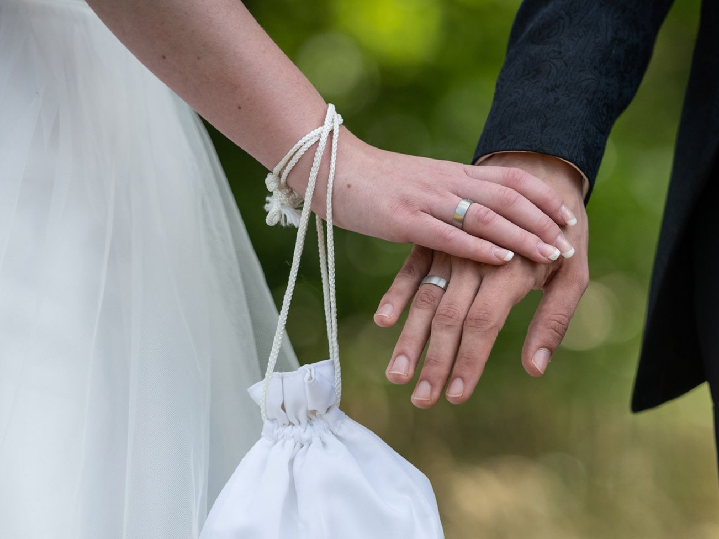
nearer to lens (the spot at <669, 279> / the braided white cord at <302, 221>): The braided white cord at <302, 221>
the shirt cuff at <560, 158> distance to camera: 69 cm
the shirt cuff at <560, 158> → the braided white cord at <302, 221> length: 19 cm
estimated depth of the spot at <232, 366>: 69 cm
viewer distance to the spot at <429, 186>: 64 cm
